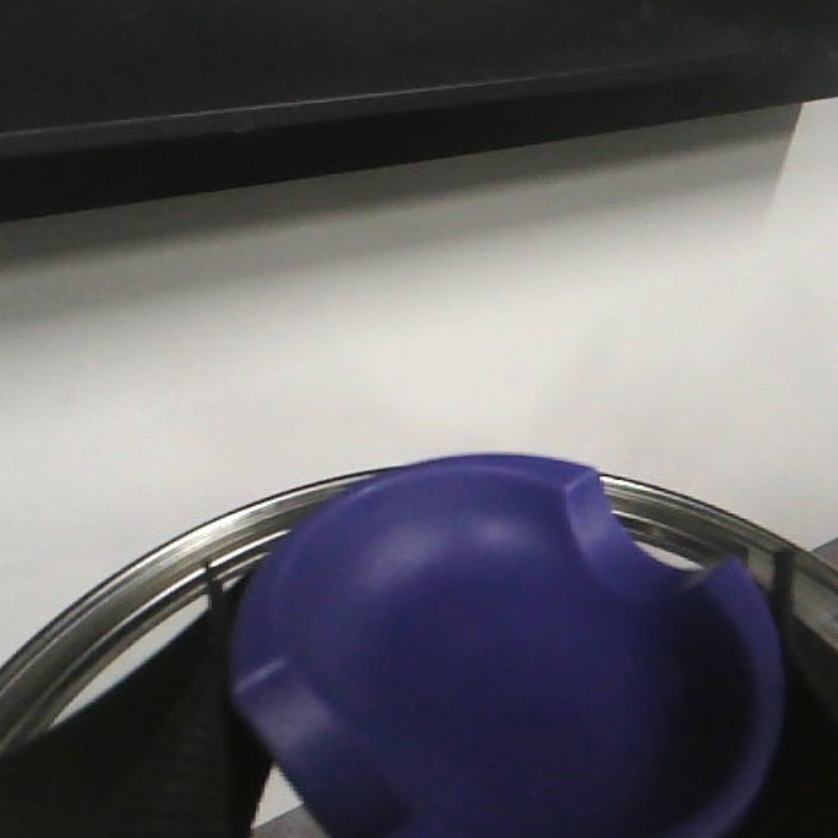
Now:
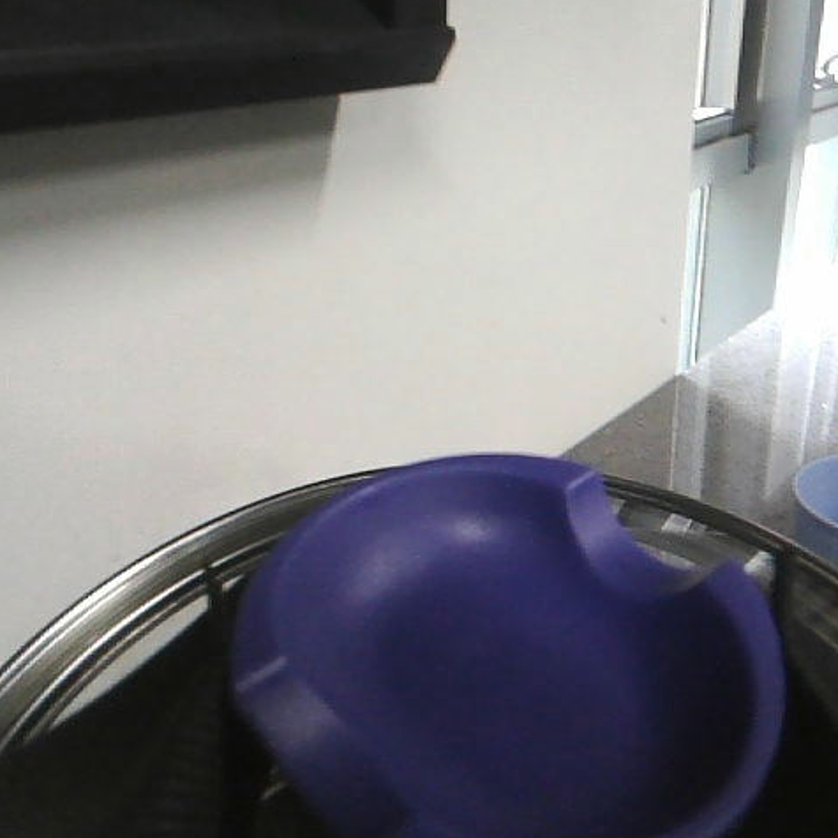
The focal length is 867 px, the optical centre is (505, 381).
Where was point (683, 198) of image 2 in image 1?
out of view
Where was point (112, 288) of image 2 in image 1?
[595, 271]
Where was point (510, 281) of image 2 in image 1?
out of view
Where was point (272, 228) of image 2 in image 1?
[725, 226]
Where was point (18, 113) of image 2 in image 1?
[585, 120]
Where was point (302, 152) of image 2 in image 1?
[761, 156]
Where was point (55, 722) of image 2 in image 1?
on the gripper
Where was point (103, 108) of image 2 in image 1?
[642, 115]
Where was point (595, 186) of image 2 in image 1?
out of view
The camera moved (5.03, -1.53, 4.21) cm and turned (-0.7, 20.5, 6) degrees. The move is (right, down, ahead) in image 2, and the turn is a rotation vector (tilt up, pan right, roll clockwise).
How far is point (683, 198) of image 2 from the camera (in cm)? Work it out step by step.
In image 1: out of view, so can't triangulate
Estimated depth ~ 71.5 cm
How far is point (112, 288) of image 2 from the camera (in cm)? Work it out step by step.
In image 1: (595, 271)
Lens distortion: small
Without the rotation = (595, 271) rotated by (0.7, -20.5, -6) degrees = (267, 264)
Shift in x = 267 - 112 = 155 px
Pixels from centre = 267 - 505 = -238 px
Depth = (focal length * move right - pixels from centre * move ahead) / shift = (867 * 5.03 - (-238) * 4.21) / 155 = (4361.01 - (-1001.98)) / 155 = 5362.99 / 155 = 34.6 cm
